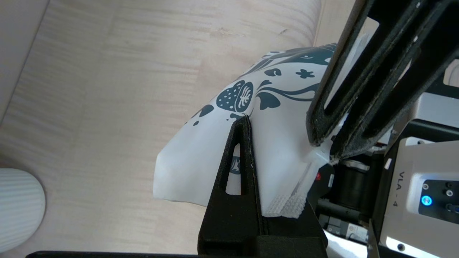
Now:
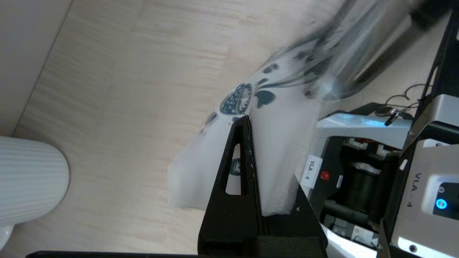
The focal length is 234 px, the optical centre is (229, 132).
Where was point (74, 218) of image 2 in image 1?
[52, 245]
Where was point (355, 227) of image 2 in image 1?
[349, 225]
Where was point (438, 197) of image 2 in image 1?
[422, 194]
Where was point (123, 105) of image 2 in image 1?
[97, 125]
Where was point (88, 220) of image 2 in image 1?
[67, 245]
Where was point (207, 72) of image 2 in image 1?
[180, 88]
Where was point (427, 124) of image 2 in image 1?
[408, 122]
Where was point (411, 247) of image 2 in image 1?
[399, 246]
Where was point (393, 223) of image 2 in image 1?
[381, 223]
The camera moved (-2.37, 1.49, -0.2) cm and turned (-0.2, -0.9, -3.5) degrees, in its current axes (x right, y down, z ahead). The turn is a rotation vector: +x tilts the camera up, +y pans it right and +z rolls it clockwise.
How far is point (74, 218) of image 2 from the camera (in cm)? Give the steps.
Same point in image 1: (52, 245)
Lens distortion: small
Corrected for the turn = (52, 245) rotated by (0.2, 0.9, 3.5) degrees = (52, 232)
Disparity in x = 52 - 74 = -22 px
Pixels from centre = 52 - 229 = -177 px
Depth = (focal length * move right - pixels from centre * move ahead) / disparity = (234 * (-2.37) - (-177) * (-0.2)) / (-22) = (-554.58 - 35.4) / (-22) = -589.98 / (-22) = 26.8 cm
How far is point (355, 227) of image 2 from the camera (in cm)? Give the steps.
Same point in image 1: (349, 225)
Lens distortion: small
Corrected for the turn = (349, 225) rotated by (0.2, 0.9, 3.5) degrees = (348, 232)
Disparity in x = 348 - 355 = -7 px, too small to triangulate
Estimated depth: about 76.3 cm
